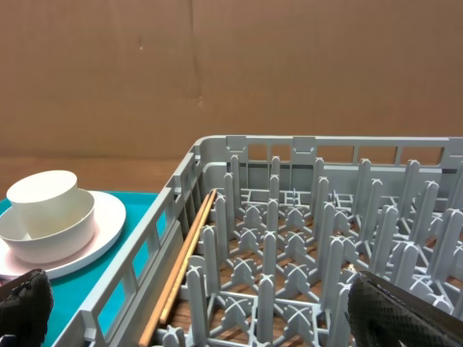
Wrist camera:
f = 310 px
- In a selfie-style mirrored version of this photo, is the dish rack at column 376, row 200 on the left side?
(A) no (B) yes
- B
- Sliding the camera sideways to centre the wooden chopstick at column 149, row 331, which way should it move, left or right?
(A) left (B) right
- A
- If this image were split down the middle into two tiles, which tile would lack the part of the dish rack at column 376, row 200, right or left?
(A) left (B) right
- A
